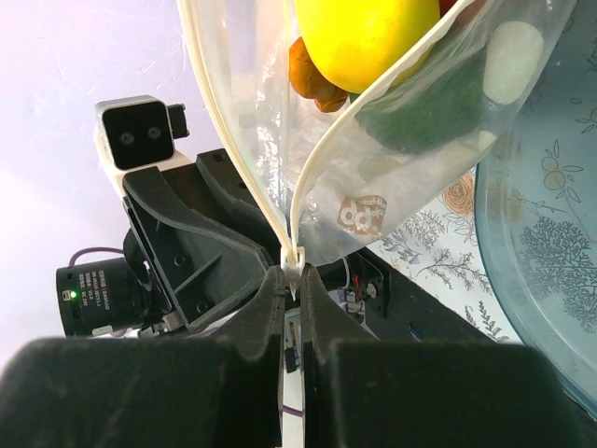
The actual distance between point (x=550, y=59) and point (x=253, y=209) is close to 184 millimeters.
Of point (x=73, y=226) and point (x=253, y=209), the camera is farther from point (x=73, y=226).
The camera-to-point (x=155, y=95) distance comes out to 641 millimeters.
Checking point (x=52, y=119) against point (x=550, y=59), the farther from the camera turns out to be point (x=52, y=119).
